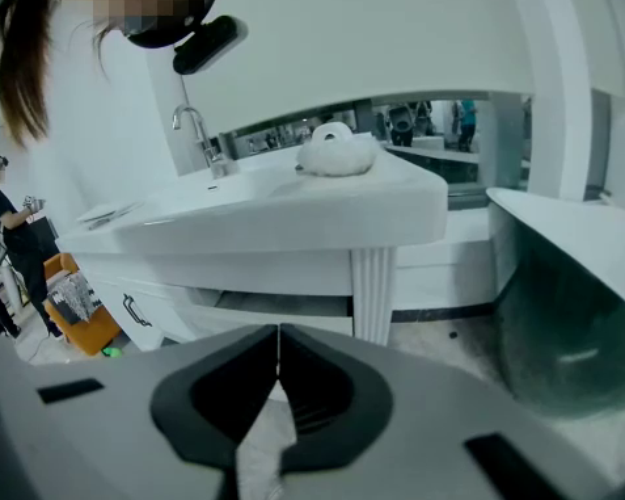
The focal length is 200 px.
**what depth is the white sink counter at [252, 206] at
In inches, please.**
6.1 inches

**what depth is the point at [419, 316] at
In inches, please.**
36.2 inches

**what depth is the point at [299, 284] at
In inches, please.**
9.9 inches

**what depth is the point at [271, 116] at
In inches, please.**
26.1 inches

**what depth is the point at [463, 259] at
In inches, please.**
28.5 inches

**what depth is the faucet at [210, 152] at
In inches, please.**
21.4 inches

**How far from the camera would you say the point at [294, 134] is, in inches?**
31.0 inches

